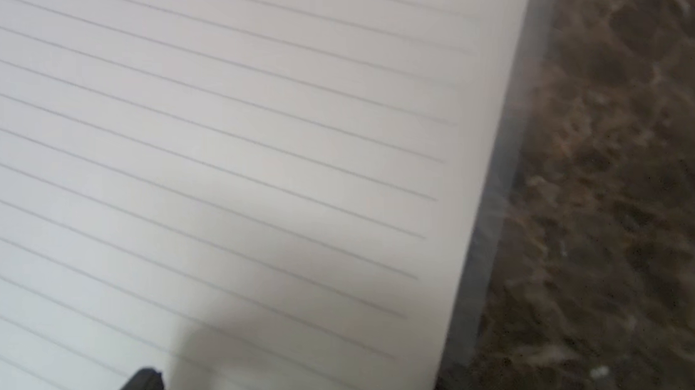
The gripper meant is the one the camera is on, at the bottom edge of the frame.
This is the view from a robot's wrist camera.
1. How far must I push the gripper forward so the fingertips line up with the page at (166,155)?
Around 1.4 in forward.
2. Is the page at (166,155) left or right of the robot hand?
Left, judging by the image.
